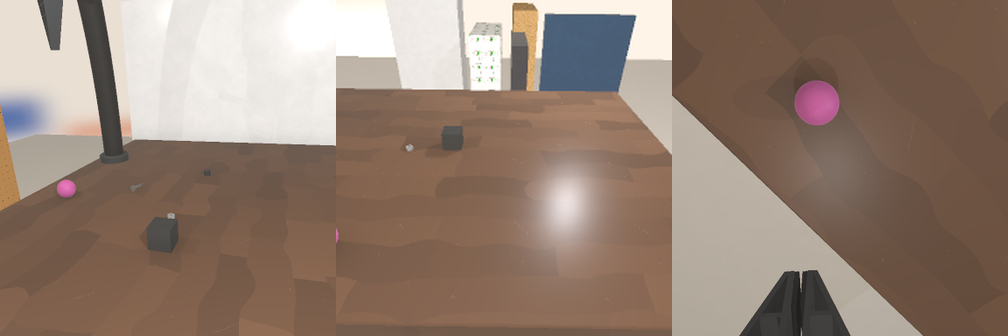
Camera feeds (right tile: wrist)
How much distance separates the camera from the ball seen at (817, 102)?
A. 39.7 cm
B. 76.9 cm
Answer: A
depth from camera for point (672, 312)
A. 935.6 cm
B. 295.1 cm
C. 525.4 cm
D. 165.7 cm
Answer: D
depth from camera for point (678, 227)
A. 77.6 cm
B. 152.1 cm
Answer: B
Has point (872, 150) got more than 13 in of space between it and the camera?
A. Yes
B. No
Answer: A
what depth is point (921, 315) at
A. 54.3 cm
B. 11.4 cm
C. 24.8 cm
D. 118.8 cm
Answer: A
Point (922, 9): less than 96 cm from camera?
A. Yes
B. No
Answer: A
